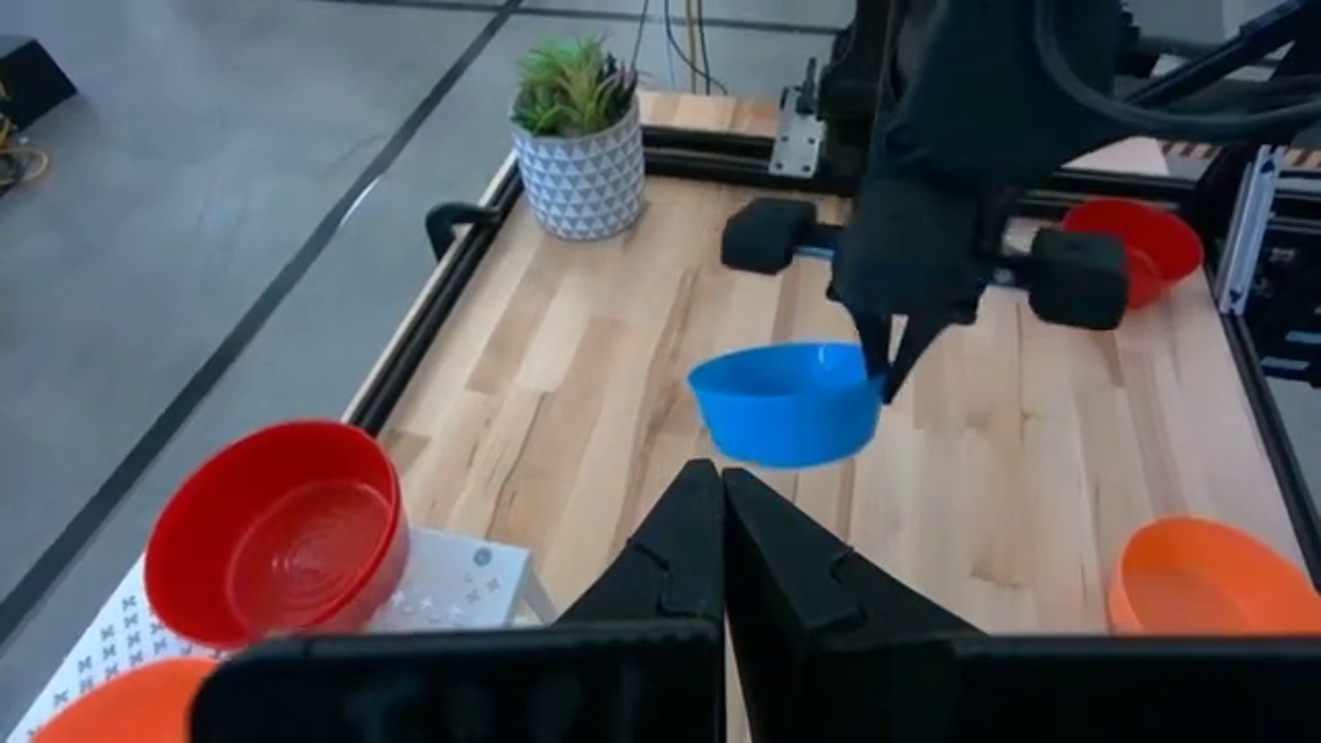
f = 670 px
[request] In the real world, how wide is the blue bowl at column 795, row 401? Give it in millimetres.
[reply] 99 millimetres
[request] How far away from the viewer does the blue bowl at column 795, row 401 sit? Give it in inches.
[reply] 13.8 inches
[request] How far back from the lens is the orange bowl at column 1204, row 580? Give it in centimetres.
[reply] 46.6 centimetres
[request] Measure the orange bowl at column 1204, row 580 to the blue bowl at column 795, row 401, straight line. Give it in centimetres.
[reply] 35.7 centimetres
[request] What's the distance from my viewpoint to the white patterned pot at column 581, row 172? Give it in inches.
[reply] 25.8 inches
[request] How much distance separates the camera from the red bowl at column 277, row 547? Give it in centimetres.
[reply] 36.6 centimetres
